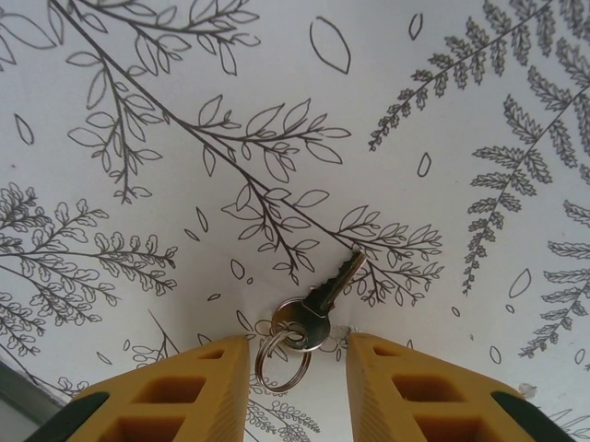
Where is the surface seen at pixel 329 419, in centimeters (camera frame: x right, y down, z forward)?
(1.0, 5.8, 10.5)

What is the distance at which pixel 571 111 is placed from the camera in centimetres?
7.1

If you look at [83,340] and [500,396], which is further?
[83,340]

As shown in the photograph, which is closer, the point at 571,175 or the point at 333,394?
the point at 571,175

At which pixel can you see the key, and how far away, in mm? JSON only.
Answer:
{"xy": [318, 298], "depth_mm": 85}

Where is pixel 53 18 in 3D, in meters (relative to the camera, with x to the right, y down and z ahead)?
(-0.042, -0.035, 0.062)

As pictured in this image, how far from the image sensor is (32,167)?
2.87 inches

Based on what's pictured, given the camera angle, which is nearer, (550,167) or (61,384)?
(550,167)

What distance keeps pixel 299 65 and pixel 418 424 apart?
0.07 meters

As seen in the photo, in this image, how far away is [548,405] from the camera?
104mm

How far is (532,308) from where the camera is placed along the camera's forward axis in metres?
0.09

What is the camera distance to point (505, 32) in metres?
0.07

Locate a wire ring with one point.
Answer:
(281, 354)

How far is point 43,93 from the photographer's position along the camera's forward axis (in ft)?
0.22

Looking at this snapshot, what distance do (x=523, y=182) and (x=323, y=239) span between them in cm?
4.4

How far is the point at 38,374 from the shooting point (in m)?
0.10

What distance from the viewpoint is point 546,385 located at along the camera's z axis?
3.97 inches
